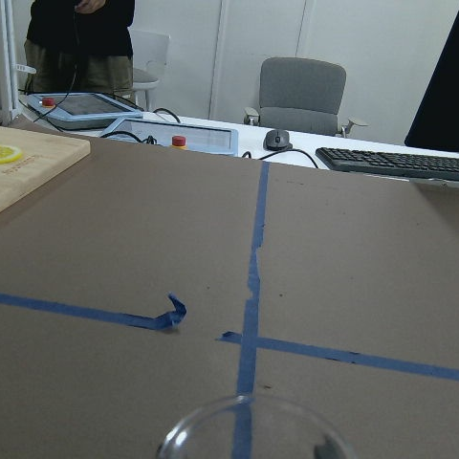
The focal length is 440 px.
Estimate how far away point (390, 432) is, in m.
0.232
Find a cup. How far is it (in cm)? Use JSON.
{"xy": [241, 426], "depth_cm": 22.5}
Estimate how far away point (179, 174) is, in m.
0.554
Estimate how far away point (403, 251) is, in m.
0.429
